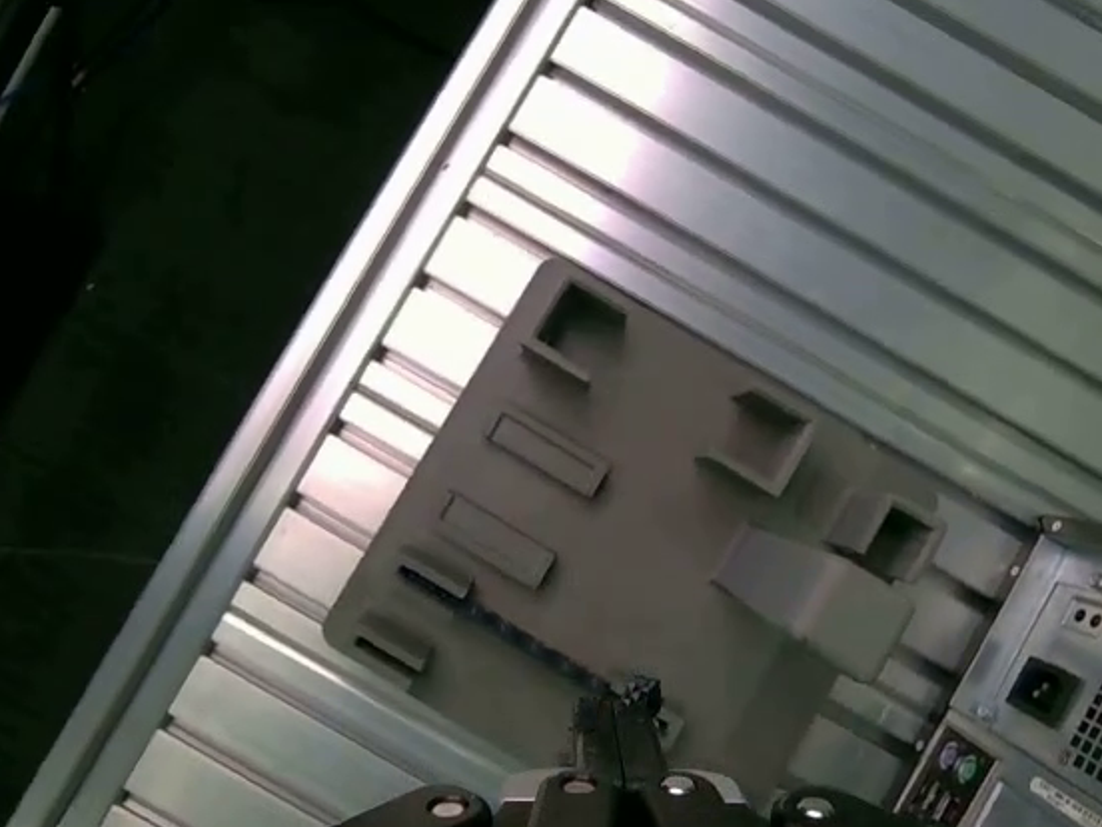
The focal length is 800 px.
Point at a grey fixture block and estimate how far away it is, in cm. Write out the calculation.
Location: (807, 590)
Edge pixels: (789, 636), (839, 556)
Size in pixels = √((839 - 789)² + (636 - 556)²) = 94 px
Real size ≈ 2.8 cm
Distance from the camera = focal length × real size / size in pixels = 800 × 2.8 / 94 = 23.8 cm
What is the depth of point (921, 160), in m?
0.380
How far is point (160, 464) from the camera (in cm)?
115.8
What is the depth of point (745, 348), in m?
0.374
